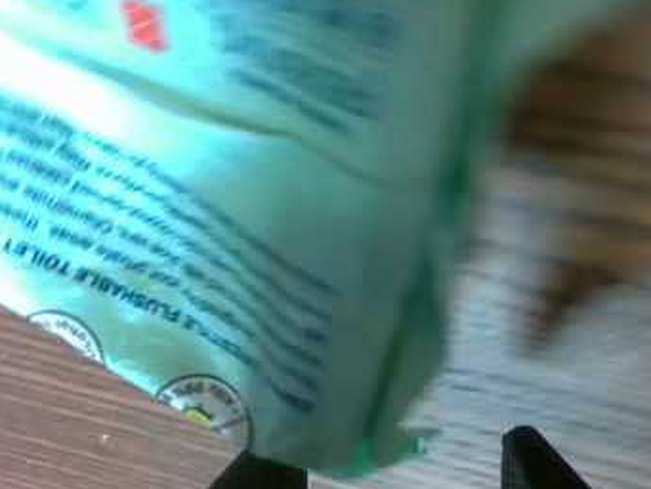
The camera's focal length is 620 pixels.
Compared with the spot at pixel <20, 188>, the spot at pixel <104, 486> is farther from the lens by 3.4 inches.
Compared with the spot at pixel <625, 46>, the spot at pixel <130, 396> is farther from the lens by 2.7 inches.
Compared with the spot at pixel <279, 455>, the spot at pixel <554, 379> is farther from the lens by 1.0 inches.
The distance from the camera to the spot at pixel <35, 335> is 5.4 inches.
